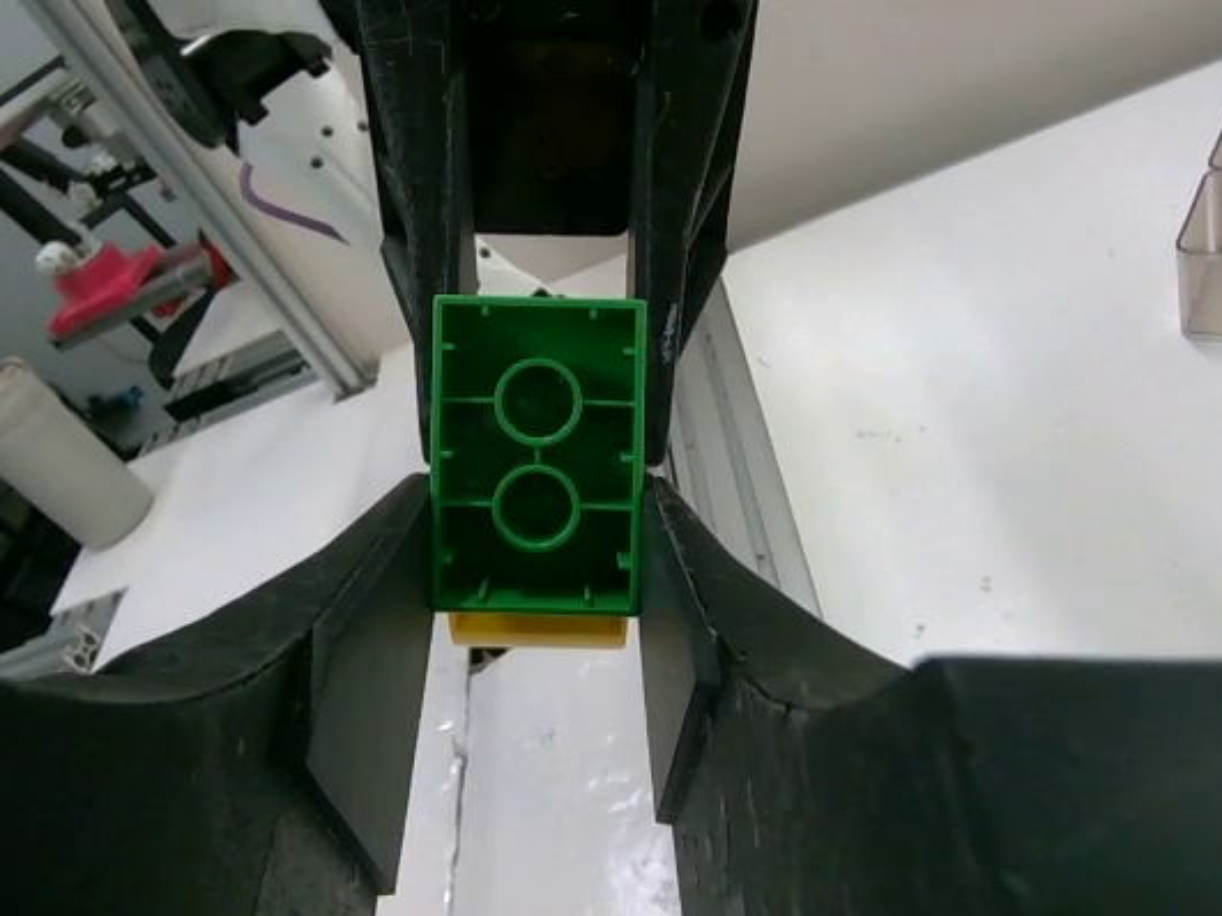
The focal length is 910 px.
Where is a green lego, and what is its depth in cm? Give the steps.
Position in the image: (539, 376)
Edges: (533, 613), (541, 298)
Apparent size = √((541 - 533)² + (613 - 298)²) = 315 px
Real size ≈ 4.7 cm
Distance = focal length · real size / apparent size = 910 · 4.7 / 315 = 13.6 cm
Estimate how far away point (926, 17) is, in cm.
71.7
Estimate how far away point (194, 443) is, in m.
0.950
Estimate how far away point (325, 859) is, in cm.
8.0
